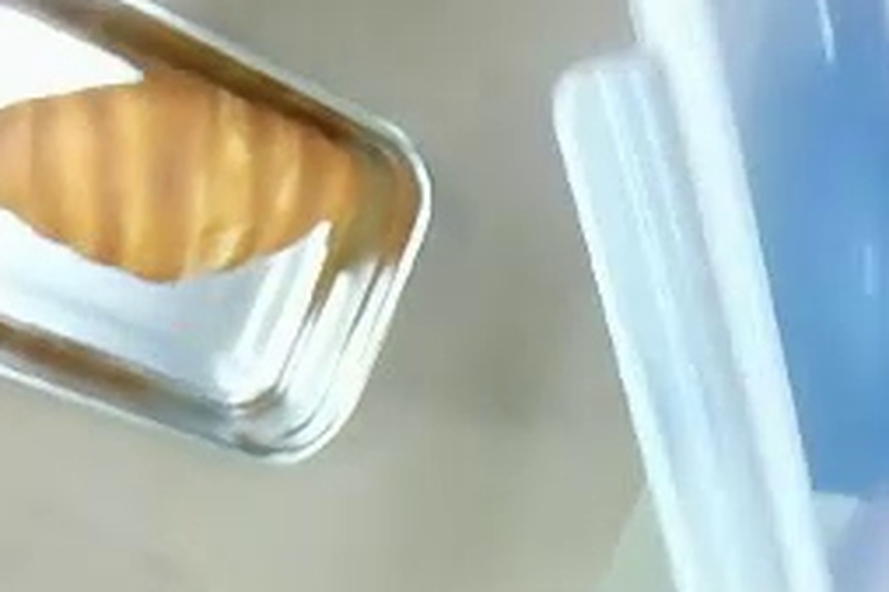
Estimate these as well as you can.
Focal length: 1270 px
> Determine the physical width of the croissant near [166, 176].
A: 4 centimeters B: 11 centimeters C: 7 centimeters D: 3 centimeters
C
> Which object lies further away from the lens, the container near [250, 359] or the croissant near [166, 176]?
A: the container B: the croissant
A
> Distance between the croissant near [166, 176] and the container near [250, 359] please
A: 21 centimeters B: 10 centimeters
B
